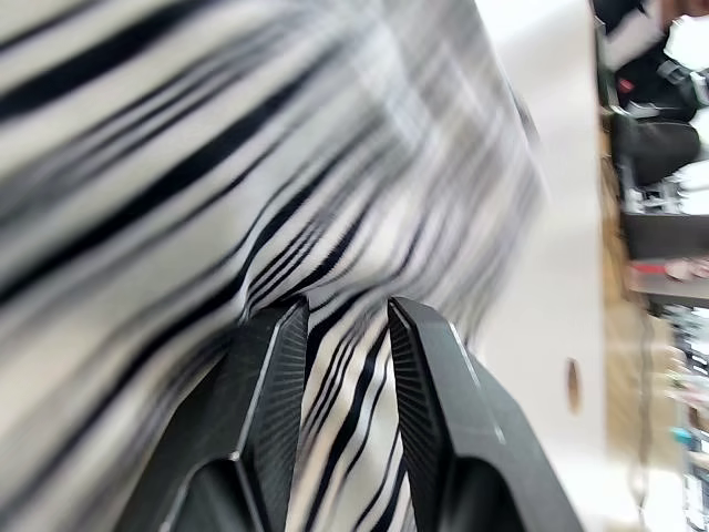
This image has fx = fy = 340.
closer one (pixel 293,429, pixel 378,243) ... pixel 293,429
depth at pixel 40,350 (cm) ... 6.4
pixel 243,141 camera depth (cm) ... 7.9
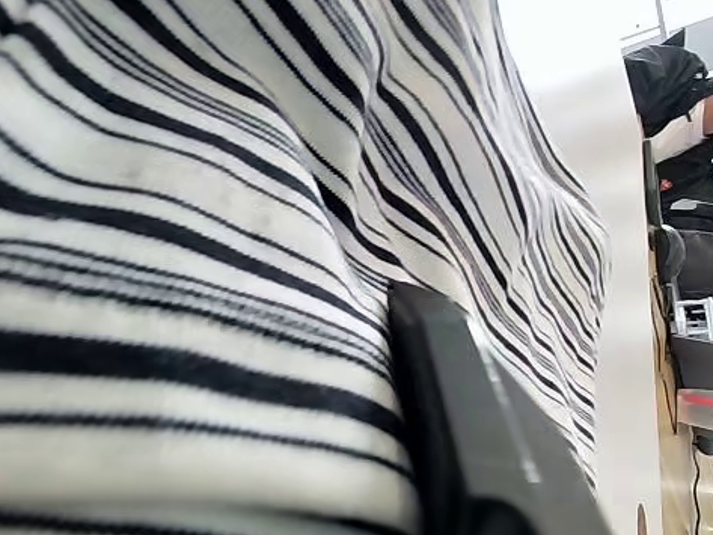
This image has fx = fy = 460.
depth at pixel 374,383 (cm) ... 6.6
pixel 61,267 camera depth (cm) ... 6.5
